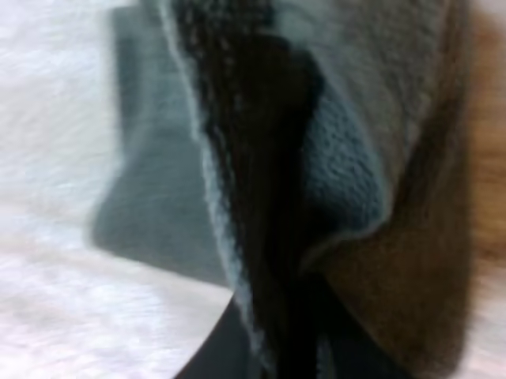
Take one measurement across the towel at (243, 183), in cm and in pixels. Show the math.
Actual span ~ 16.7 cm
Endpoints: (117, 182), (449, 187)
Span in pixels = sqrt((449 - 117)**2 + (187 - 182)**2) = 332 px
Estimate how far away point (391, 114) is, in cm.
14.5
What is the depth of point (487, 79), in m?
0.185
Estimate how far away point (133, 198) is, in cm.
26.3
